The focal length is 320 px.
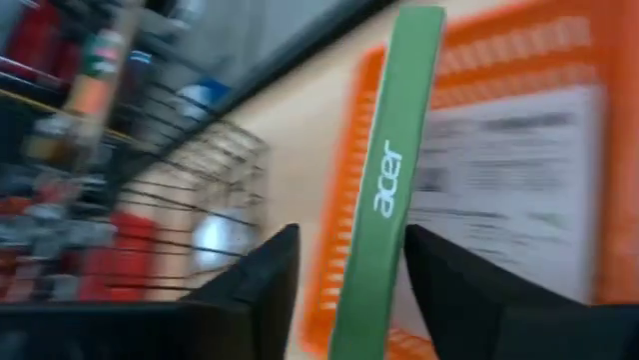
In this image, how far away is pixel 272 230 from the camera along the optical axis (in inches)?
11.04

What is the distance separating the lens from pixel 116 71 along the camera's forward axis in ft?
7.384

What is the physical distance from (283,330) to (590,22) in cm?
14.2

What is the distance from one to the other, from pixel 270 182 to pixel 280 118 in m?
0.065

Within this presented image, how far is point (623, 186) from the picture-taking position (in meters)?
0.102

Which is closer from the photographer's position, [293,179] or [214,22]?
[293,179]

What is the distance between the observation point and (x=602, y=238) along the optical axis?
0.384 ft

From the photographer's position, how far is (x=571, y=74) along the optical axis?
13.2 cm

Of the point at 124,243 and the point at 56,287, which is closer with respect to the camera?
the point at 124,243

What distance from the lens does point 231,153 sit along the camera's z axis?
0.373 meters

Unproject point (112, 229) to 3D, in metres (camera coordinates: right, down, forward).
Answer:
(-0.291, 0.065, 0.449)

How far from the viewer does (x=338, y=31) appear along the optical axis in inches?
10.84

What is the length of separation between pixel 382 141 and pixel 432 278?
1.63 inches

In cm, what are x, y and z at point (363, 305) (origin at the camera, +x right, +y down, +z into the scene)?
(1.2, 3.5, 9.2)

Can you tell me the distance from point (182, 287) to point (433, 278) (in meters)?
0.355

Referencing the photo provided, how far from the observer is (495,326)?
2.37 inches

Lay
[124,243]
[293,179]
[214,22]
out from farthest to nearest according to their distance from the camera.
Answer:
1. [214,22]
2. [124,243]
3. [293,179]

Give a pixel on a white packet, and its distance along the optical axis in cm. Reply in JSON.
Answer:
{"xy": [500, 171], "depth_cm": 14.8}
